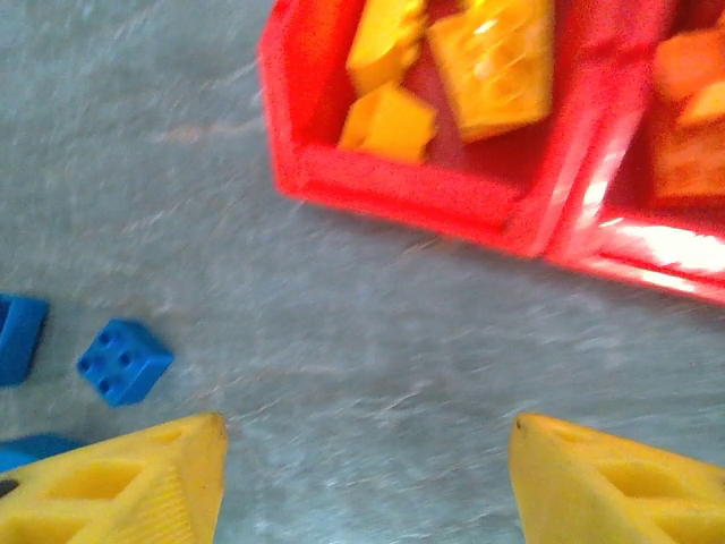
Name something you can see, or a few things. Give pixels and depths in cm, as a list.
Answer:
- containers (429,210): 18.3 cm
- blue lego (124,360): 21.5 cm

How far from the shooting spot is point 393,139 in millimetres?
199

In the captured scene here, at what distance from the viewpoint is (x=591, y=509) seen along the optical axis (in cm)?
6.2

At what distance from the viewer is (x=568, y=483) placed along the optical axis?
68 millimetres

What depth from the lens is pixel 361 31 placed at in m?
0.20

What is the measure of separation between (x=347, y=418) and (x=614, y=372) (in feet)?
0.40

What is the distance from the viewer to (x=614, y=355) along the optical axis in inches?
7.54

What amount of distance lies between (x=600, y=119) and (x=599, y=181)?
0.02 meters

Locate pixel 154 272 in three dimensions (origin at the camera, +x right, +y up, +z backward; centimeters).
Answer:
(-11.8, -0.2, -24.4)

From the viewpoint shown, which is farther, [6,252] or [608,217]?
[6,252]

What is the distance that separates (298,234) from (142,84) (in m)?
0.14

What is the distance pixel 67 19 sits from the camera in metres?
0.29

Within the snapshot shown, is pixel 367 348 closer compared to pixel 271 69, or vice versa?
pixel 271 69

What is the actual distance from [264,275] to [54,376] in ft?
0.44

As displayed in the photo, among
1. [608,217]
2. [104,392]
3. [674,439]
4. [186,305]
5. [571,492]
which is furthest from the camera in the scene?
[186,305]

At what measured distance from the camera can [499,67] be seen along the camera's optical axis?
0.19 meters

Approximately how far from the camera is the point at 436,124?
222 millimetres

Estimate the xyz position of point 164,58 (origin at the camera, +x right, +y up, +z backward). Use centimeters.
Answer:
(-12.5, 12.9, -27.0)
